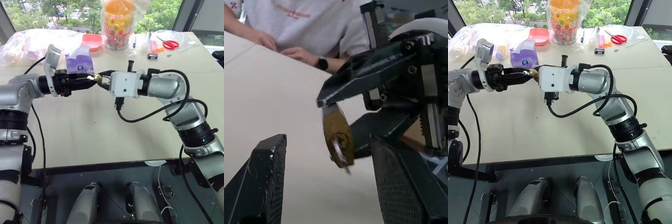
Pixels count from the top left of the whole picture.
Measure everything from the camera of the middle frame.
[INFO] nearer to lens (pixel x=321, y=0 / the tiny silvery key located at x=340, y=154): the tiny silvery key located at x=340, y=154
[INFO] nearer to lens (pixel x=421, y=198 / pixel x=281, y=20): pixel x=421, y=198
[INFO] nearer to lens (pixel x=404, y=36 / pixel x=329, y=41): pixel x=404, y=36
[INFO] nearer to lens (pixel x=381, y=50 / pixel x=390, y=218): pixel x=390, y=218
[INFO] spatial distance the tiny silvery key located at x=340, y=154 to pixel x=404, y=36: 9.1 centimetres
